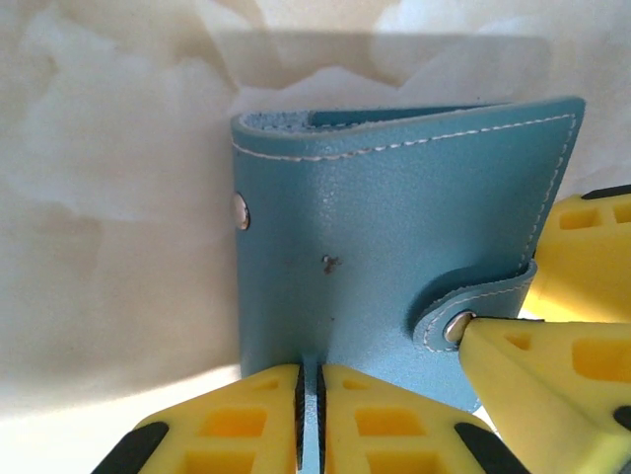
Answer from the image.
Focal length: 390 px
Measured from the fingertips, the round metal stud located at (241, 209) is 47mm away.
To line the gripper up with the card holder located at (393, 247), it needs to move 16mm to the right.
